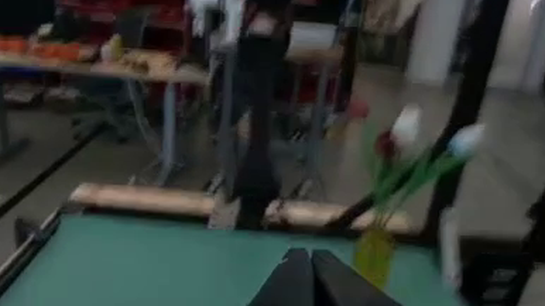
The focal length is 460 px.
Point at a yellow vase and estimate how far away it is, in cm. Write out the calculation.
Pixel: (373, 255)
Edges: (354, 252), (392, 259)
Span in the image = √((392 - 354)² + (259 - 252)²) = 39 px
Actual span ≈ 6.2 cm
Depth = focal length × actual span / span in the image = 460 × 6.2 / 39 = 73.1 cm
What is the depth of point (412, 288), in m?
0.806
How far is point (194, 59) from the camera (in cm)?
323.0
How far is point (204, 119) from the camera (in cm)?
426.0
